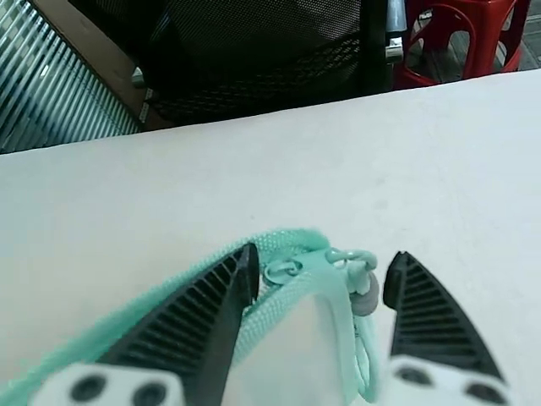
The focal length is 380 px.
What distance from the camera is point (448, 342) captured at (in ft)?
0.286

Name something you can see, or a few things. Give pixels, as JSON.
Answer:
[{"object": "red stool", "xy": [485, 41]}, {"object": "black mesh chair", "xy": [254, 51]}]

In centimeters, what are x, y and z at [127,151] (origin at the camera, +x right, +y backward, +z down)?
(-15.3, -38.4, -5.2)

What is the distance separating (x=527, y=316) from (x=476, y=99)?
194 mm

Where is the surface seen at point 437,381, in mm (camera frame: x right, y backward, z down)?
(31, -74, 35)

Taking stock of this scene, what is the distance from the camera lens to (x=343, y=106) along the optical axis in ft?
1.215

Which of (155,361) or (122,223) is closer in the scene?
(155,361)

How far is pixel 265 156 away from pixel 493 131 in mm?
203

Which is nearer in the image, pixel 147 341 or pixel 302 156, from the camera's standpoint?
pixel 147 341

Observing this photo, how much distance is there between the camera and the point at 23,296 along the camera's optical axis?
32.9 cm

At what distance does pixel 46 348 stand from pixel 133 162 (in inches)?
6.97

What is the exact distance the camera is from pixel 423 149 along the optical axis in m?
0.338

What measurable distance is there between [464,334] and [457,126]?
29.6cm

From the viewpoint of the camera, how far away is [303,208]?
329mm

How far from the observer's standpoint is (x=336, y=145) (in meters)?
0.353

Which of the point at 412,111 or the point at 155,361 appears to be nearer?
the point at 155,361

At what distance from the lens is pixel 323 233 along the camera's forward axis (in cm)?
31.7

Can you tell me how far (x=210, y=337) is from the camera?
0.094 meters
